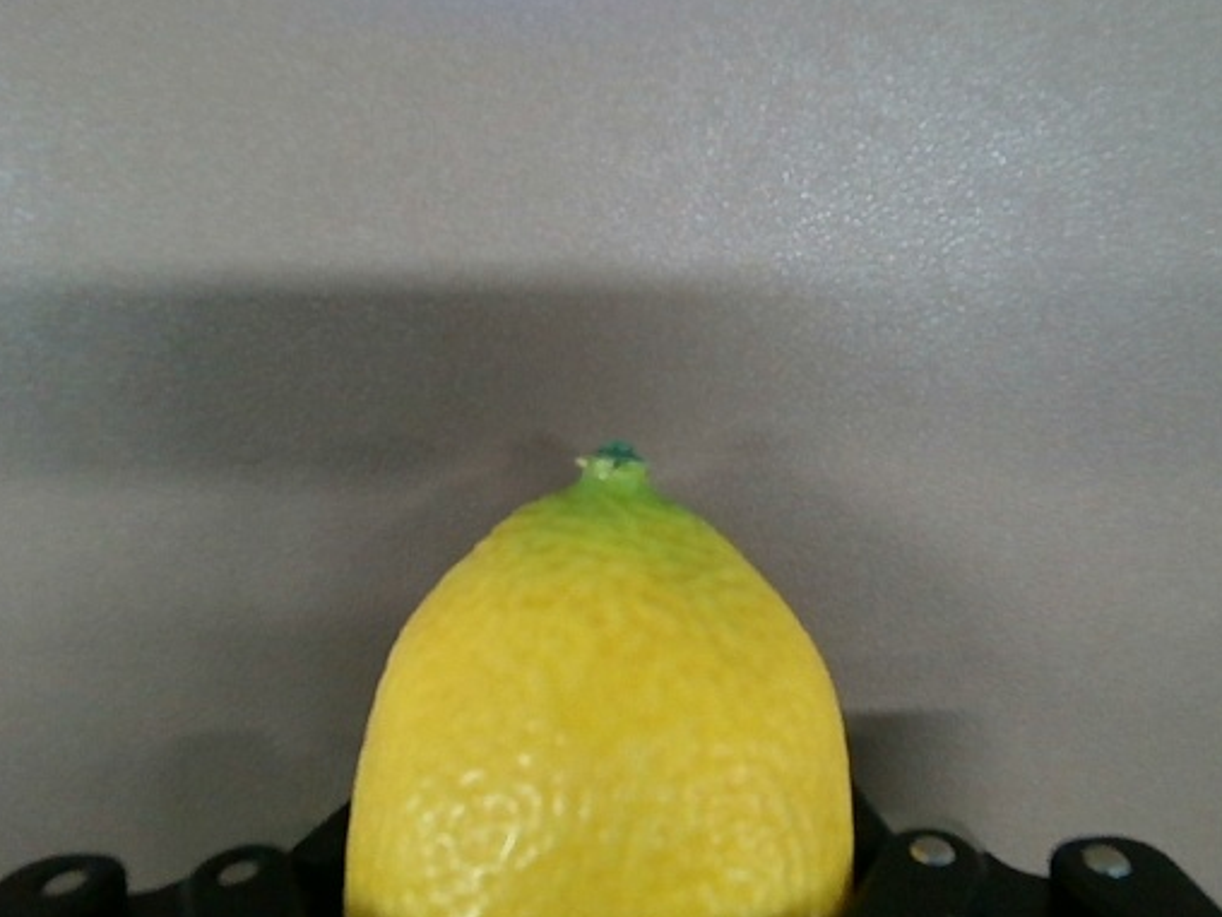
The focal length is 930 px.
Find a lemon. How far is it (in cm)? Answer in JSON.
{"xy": [604, 793], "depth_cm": 9.3}
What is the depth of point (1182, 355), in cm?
14.3
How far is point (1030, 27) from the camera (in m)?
0.136
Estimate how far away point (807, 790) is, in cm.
10.2
